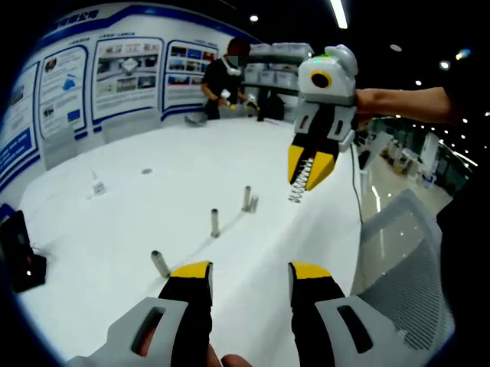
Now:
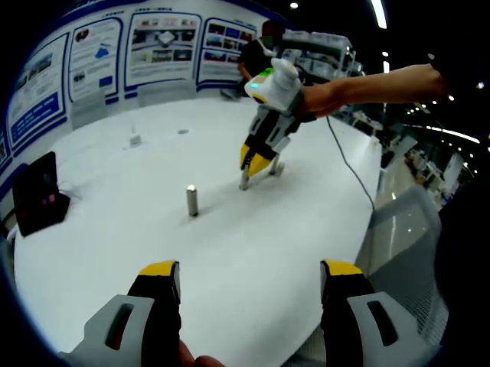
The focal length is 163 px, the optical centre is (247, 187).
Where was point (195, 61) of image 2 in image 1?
[159, 87]
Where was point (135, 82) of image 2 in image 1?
[103, 114]
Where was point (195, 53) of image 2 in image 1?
[159, 79]
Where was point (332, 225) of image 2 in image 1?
[321, 256]
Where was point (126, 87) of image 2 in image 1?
[94, 120]
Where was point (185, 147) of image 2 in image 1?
[149, 190]
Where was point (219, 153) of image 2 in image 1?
[185, 193]
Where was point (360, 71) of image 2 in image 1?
hidden
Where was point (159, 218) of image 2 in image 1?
[132, 282]
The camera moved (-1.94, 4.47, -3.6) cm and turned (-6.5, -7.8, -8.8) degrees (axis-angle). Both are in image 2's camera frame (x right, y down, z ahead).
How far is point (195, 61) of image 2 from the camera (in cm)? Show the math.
Same point in image 1: (159, 87)
Lens distortion: too large to triangulate
Depth by eye: about 163.6 cm
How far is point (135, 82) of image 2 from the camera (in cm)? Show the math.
Same point in image 1: (103, 114)
Lens distortion: too large to triangulate
Depth by eye: about 129.5 cm
